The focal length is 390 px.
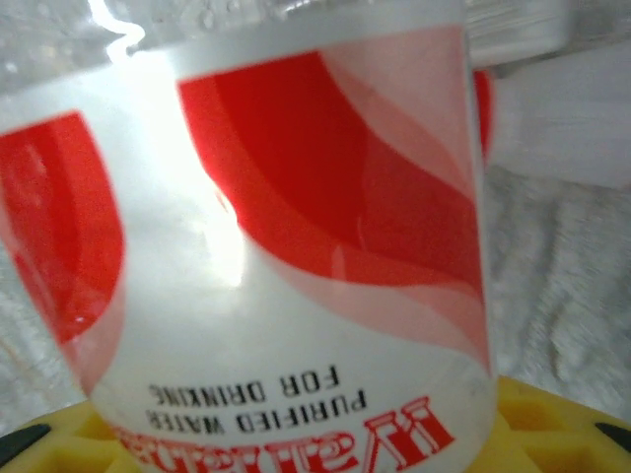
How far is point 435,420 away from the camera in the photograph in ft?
0.172

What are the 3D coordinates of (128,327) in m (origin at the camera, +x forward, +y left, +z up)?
(0.047, 0.023, -0.011)

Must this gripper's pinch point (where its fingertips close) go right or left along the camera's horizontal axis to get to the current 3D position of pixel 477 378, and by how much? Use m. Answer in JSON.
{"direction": "right", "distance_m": 0.023}

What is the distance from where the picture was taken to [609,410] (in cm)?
17.3

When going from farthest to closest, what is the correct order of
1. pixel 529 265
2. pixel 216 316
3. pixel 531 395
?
pixel 529 265
pixel 531 395
pixel 216 316

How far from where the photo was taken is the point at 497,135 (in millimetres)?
107

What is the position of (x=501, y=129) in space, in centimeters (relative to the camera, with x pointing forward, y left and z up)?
(10.7, -5.1, 3.0)

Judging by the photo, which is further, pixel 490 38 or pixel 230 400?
pixel 490 38

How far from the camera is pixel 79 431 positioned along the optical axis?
0.062 meters

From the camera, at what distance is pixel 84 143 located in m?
0.042

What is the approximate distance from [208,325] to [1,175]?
3.1 centimetres

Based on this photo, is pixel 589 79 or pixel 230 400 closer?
pixel 230 400

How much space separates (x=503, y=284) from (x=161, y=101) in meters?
0.149

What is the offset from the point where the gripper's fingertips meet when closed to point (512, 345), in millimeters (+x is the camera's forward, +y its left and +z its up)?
(68, -82, -10)

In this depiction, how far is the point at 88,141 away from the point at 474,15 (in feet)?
0.287

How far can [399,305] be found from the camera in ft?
0.159

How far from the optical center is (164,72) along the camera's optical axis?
0.039m

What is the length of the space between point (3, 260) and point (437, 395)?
0.165 m

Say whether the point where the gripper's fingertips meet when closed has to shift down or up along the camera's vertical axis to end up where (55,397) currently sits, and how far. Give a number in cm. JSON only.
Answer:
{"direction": "down", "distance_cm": 3.4}

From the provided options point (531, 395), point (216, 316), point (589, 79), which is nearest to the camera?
point (216, 316)

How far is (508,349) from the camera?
6.39 inches

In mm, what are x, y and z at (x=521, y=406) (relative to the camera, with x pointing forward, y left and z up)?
(69, -37, -31)

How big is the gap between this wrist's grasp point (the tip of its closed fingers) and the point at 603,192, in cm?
12.9

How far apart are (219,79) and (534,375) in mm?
182

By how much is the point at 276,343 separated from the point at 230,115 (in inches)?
1.03

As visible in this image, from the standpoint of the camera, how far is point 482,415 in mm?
59

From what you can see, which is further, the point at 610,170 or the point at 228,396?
the point at 610,170
